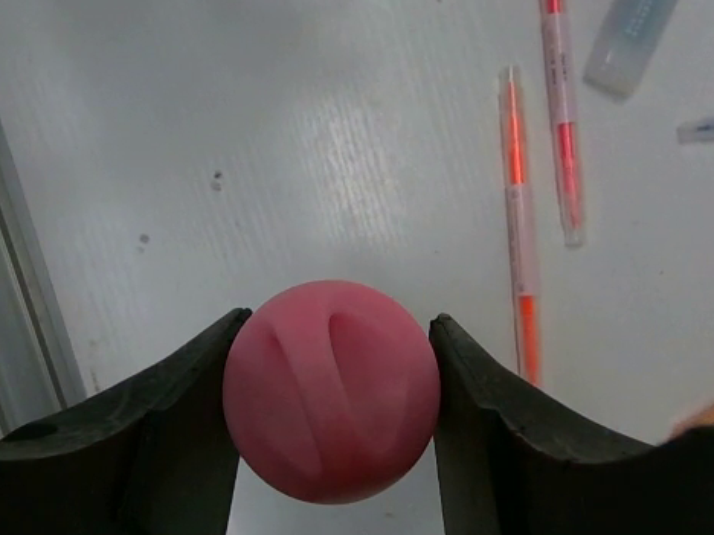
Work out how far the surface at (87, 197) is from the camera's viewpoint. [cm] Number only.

26.1

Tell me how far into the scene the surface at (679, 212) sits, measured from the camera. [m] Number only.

0.262

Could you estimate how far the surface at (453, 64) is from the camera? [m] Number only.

0.260

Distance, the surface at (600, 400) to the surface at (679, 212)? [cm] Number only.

9.0

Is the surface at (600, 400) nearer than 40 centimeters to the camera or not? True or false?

True

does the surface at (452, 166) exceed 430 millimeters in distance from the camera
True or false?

False

